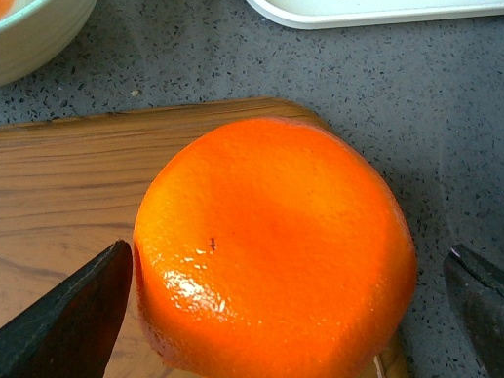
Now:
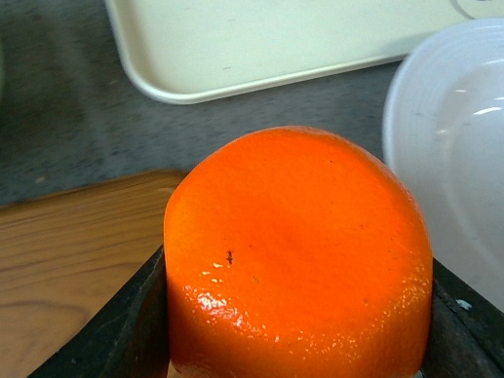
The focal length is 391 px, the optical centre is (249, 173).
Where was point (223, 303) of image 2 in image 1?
moved
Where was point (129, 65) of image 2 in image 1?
out of view
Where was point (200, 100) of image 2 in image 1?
[316, 26]
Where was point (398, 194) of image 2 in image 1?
moved
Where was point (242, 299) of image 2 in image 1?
moved
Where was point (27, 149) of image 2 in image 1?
[120, 57]
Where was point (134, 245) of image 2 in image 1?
hidden
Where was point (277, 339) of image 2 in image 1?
moved
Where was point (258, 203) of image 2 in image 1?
moved
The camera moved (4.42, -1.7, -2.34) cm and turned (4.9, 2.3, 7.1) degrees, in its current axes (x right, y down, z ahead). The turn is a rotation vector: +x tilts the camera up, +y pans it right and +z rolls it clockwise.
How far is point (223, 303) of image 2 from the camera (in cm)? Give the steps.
Same point in image 1: it moved, so can't triangulate
Depth: about 7.7 cm
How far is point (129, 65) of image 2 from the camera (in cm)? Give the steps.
Same point in image 1: out of view, so can't triangulate
Depth: about 21.7 cm
